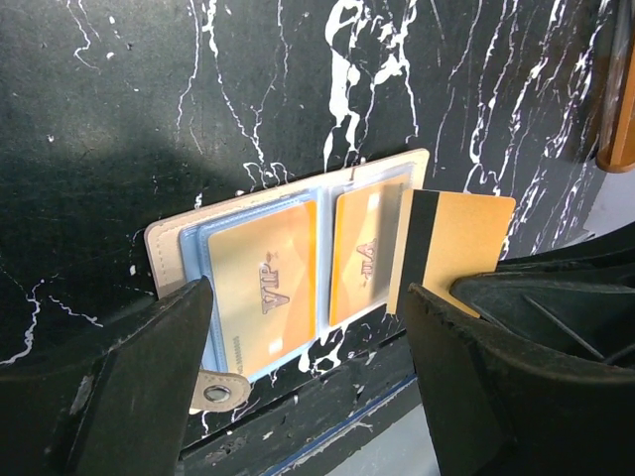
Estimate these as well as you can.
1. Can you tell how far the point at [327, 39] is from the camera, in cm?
Roughly 15.6cm
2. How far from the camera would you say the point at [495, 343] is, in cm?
Roughly 8.6cm
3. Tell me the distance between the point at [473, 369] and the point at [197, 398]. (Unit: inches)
Roughly 4.2in
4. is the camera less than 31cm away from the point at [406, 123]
Yes
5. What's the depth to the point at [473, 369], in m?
Roughly 0.084m
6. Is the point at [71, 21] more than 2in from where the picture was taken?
Yes
